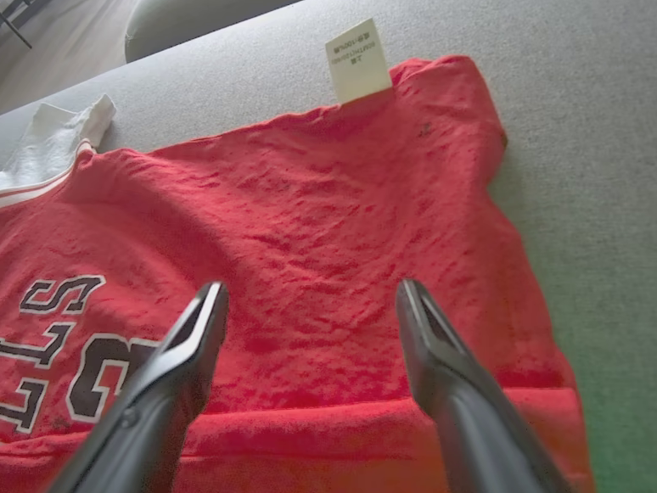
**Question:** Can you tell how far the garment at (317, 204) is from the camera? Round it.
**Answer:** 19 cm

